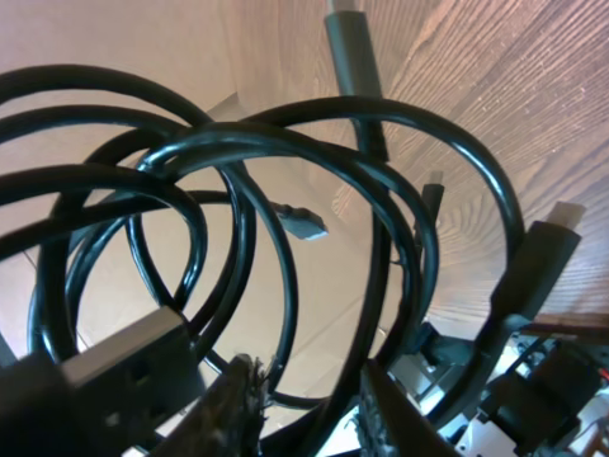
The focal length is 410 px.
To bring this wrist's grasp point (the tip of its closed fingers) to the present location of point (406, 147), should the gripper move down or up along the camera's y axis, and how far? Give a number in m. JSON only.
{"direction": "up", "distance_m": 0.142}

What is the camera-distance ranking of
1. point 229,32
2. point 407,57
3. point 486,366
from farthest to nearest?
point 229,32, point 407,57, point 486,366

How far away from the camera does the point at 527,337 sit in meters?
0.56

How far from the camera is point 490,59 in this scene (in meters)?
0.34

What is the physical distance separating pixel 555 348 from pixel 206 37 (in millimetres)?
783

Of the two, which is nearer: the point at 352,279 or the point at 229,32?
the point at 229,32

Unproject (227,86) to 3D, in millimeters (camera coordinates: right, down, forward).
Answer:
(-189, -350, 1022)

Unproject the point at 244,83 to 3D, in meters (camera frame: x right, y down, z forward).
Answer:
(-0.137, -0.333, 0.944)

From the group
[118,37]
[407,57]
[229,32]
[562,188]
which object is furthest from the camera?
[229,32]

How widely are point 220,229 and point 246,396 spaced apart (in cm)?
99.8

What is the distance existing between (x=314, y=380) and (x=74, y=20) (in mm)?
865

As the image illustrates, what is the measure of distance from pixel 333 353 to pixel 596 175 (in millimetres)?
798

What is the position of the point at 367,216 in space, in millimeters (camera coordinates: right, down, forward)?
(134, -26, 873)

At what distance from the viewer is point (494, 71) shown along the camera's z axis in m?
0.34

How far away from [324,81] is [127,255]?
700mm

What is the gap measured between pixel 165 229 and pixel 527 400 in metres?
0.86

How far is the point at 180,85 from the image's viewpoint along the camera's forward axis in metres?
0.88

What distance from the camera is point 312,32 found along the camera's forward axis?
1.788 ft

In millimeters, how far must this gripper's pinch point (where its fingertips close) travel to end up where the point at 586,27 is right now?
293

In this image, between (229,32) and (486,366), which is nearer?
(486,366)

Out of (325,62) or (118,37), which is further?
(118,37)

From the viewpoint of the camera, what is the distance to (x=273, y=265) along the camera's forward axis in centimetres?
105.5

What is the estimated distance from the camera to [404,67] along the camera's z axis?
1.437 feet

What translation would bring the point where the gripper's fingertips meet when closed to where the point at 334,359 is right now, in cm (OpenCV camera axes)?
(7.2, 29.1, 92.6)

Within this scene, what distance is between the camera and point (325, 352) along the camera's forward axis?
1.02 m

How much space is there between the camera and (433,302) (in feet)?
2.93

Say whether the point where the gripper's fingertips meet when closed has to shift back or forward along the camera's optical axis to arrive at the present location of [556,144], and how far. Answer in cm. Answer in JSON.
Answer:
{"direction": "forward", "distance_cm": 24.5}
